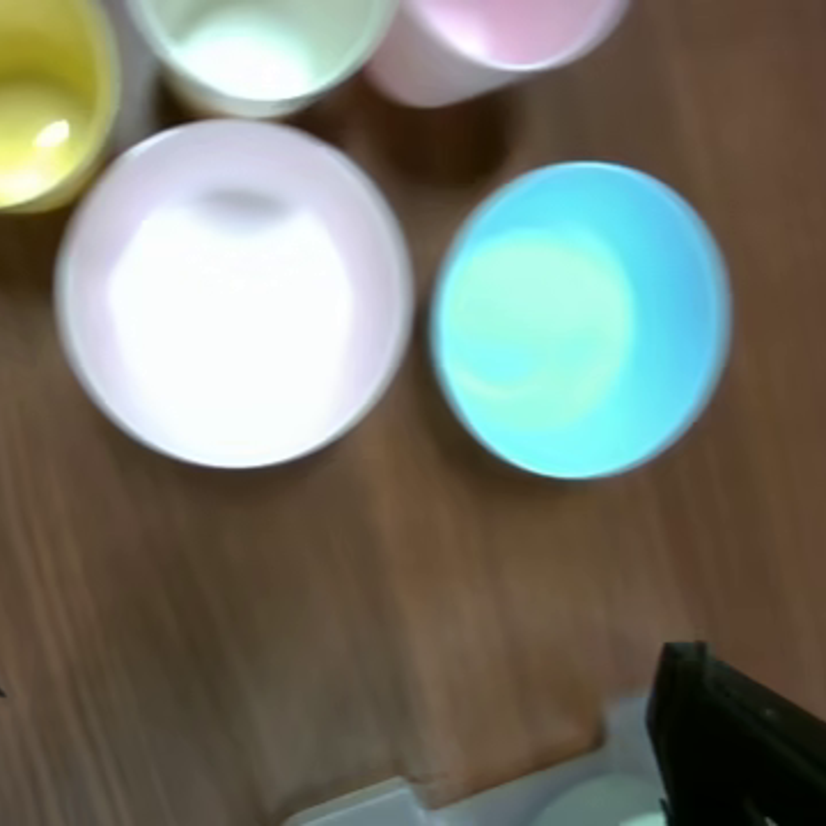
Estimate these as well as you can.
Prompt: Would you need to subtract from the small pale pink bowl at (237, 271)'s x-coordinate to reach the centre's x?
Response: No.

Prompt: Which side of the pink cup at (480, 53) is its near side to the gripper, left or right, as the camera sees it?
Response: Left.

